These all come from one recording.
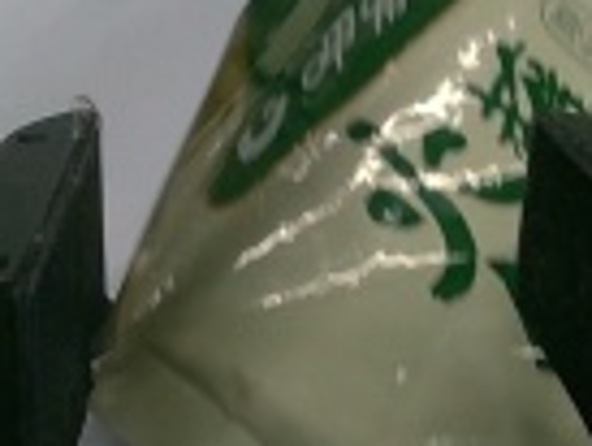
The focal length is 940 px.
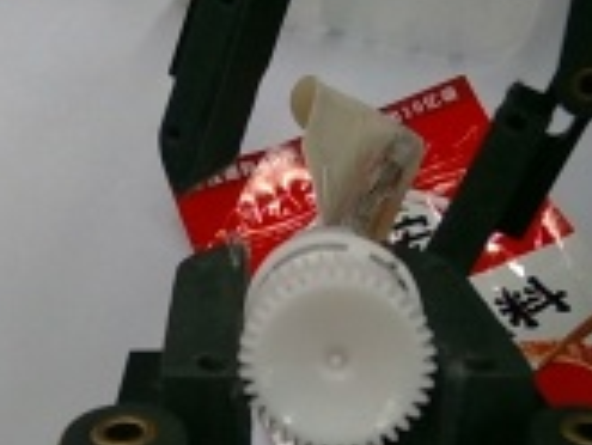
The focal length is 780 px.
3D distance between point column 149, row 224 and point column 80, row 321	6.1 centimeters
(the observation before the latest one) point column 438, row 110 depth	13.1 centimeters
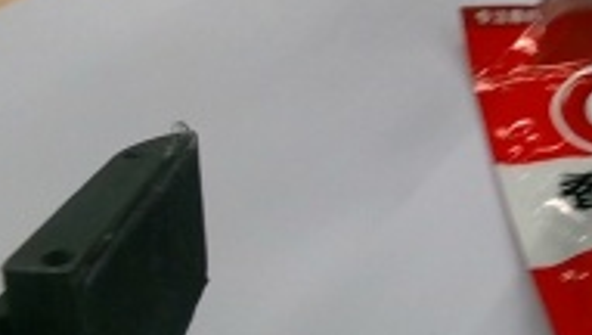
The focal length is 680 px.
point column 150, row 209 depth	8.2 centimeters
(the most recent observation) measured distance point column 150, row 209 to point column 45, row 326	1.8 centimeters
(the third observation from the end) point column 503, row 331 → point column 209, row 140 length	4.3 centimeters
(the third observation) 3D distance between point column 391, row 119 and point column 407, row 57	4.8 centimeters
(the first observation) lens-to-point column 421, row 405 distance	12.6 centimeters
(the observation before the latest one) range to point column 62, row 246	36.9 centimeters
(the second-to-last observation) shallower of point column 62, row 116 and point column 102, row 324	Point column 102, row 324
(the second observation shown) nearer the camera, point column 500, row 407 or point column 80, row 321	Point column 500, row 407
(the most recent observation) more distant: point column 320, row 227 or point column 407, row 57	Point column 407, row 57
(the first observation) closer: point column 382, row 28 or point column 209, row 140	Point column 209, row 140
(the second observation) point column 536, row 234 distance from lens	35.2 centimeters
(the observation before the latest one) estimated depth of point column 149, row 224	37.6 centimeters
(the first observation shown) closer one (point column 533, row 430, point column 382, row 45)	Point column 533, row 430
